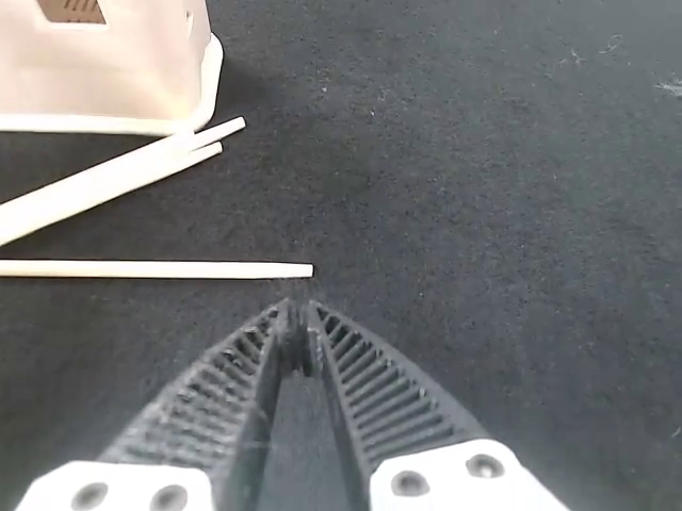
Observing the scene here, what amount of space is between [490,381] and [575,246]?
0.073 meters

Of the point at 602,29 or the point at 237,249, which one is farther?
the point at 602,29

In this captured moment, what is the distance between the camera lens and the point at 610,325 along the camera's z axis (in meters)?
0.188

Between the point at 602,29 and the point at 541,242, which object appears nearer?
the point at 541,242

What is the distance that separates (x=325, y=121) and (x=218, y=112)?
0.167 feet

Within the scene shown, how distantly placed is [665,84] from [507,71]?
8.4 centimetres

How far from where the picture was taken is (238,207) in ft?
0.674

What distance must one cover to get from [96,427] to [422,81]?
20.8cm

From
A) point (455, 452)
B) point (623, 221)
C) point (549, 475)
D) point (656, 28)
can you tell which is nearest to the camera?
point (455, 452)

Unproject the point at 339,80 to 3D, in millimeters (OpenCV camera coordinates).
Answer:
(-8, -89, 244)

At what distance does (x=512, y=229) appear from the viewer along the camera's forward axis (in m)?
0.207

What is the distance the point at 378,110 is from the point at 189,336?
0.452 ft

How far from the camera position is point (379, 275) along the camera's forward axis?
0.634ft

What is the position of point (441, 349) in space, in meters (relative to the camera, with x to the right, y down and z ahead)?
(0.032, 0.035, 0.180)

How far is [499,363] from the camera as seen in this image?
0.178 m

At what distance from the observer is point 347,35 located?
26.0 cm

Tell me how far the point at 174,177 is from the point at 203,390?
5.31 inches

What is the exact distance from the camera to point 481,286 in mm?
193

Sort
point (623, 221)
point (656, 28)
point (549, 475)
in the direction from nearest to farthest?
point (549, 475) < point (623, 221) < point (656, 28)

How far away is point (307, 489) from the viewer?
0.156 meters

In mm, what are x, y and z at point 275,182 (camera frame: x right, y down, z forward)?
(-35, -33, 212)

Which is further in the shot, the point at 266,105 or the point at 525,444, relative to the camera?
the point at 266,105

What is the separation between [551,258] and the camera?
0.659ft
